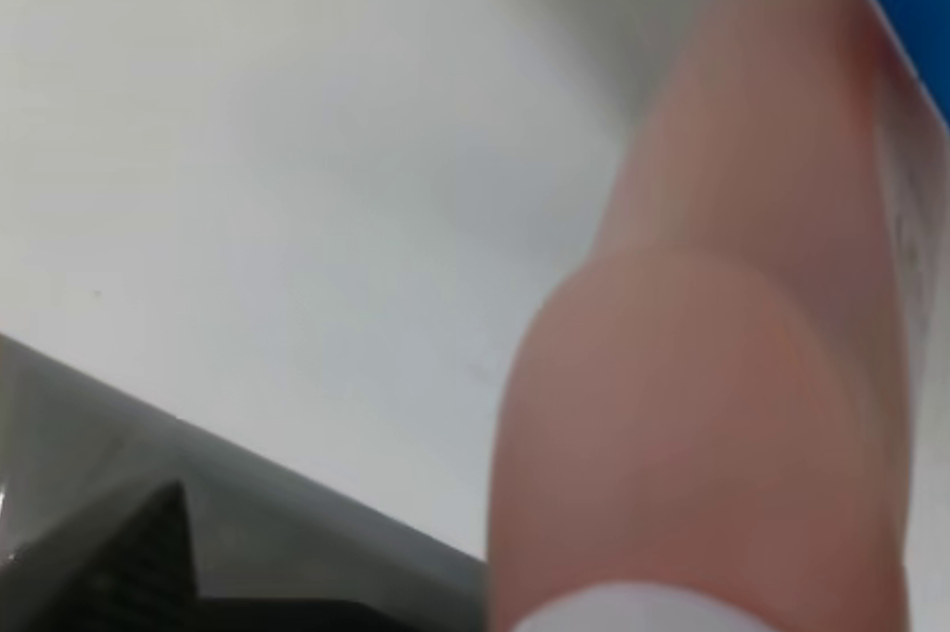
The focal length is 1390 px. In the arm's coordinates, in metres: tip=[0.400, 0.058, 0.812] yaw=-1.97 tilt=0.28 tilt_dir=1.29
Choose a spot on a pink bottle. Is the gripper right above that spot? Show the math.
Pink bottle: at (731, 374)
Spot straight below the gripper: (775, 238)
Error right in the picture ≈ 0.007 m (as if seen from straight overhead; perspective puts the point's pixel left of the landing spot)
Error up in the picture ≈ 0.027 m (as if seen from straight overhead; perspective puts the point's pixel below the landing spot)
Picture right, in the arm's axes = (cos(yaw), sin(yaw)) = (cos(-1.97), sin(-1.97)) = (-0.389, -0.921)
Picture up, in the arm's axes = (-sin(yaw), cos(yaw)) = (0.921, -0.389)
Move = error right × picture right + error up × picture up = 0.007 × (-0.389, -0.921) + 0.027 × (0.921, -0.389) = (0.022, -0.017) m
Goal = tip + move = (0.400, 0.058) + (0.022, -0.017) = (0.422, 0.041) m
Distance to move = √(0.022² + (-0.017)²) = 0.028 m
Lined up (within 0.02 m)? 0.028 ≥ 0.02, so no
